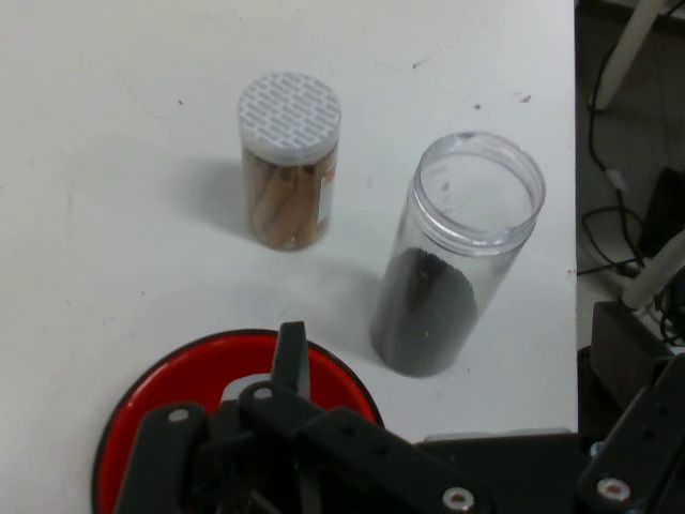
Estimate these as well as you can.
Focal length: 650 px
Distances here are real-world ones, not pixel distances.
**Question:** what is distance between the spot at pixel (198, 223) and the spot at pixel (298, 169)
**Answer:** Approximately 123 millimeters

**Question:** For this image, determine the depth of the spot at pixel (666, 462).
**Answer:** Approximately 99 millimeters

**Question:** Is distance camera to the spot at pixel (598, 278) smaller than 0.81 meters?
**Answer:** No

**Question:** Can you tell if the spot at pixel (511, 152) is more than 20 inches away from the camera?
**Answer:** No

